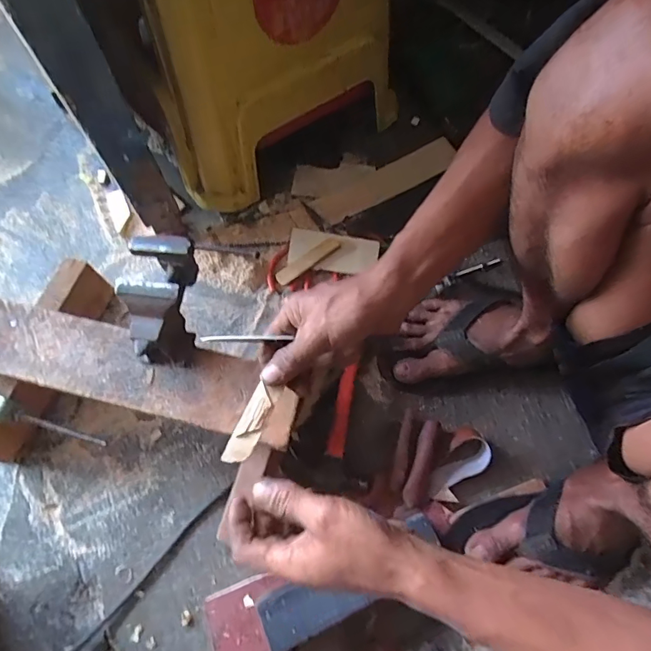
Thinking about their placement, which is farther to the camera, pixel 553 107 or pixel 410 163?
pixel 410 163

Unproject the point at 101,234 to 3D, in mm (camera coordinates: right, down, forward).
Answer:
(-329, -133, 673)

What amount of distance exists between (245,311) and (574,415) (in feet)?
1.503

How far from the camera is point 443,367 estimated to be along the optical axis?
0.575 meters

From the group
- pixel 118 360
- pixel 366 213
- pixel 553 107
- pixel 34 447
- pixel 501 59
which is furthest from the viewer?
pixel 501 59

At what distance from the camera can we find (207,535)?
52.7 cm

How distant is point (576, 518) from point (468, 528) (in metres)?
0.110

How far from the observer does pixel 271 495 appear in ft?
1.119

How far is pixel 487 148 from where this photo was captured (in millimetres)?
379

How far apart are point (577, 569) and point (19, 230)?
32.85 inches

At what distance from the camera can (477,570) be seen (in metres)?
0.310

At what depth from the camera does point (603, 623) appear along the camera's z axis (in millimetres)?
290

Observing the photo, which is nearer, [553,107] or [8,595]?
[553,107]

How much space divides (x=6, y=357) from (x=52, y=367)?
0.051 meters

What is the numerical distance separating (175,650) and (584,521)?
447 millimetres

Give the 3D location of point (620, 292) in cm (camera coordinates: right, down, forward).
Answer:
(22.6, -2.5, 35.1)

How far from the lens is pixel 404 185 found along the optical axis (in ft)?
2.293

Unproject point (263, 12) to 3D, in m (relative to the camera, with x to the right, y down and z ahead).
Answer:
(-0.066, -0.333, 0.489)

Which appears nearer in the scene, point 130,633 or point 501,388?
point 130,633

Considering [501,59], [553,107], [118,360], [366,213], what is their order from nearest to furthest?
1. [553,107]
2. [118,360]
3. [366,213]
4. [501,59]

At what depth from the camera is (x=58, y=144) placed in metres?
0.730

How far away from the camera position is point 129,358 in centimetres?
48.1

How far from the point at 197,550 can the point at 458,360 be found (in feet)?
1.252
